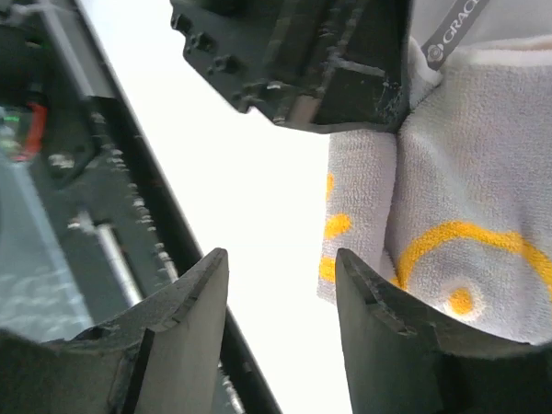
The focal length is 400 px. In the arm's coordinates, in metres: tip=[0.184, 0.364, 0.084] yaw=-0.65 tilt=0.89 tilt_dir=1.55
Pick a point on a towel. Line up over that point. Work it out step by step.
Towel: pixel (500, 206)
Where the gripper would land: (337, 231)
Gap right in the image ≈ 0.063 m
Gap up in the image ≈ 0.014 m
Image right, in the arm's axes = (cos(yaw), sin(yaw)) = (cos(-0.65), sin(-0.65)) = (0.796, -0.605)
Image up, in the arm's axes = (-sin(yaw), cos(yaw)) = (0.605, 0.796)
Move = gap right × image right + gap up × image up = 0.063 × (0.796, -0.605) + 0.014 × (0.605, 0.796) = (0.059, -0.027) m
Goal = tip + move = (0.184, 0.364) + (0.059, -0.027) = (0.243, 0.337) m
Distance to move = √(0.059² + (-0.027)²) = 0.065 m
Lined up before the move (within 0.02 m)? 0.065 ≥ 0.02, so no
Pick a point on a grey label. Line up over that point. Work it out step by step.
Grey label: pixel (438, 47)
Where the gripper would land: (337, 231)
Gap right in the image ≈ 0.030 m
Gap up in the image ≈ 0.082 m
Image right, in the arm's axes = (cos(yaw), sin(yaw)) = (cos(-0.65), sin(-0.65)) = (0.796, -0.605)
Image up, in the arm's axes = (-sin(yaw), cos(yaw)) = (0.605, 0.796)
Move = gap right × image right + gap up × image up = 0.030 × (0.796, -0.605) + 0.082 × (0.605, 0.796) = (0.073, 0.047) m
Goal = tip + move = (0.184, 0.364) + (0.073, 0.047) = (0.257, 0.411) m
Distance to move = √(0.073² + 0.047²) = 0.087 m
Lined up before the move (within 0.02 m)? 0.087 ≥ 0.02, so no
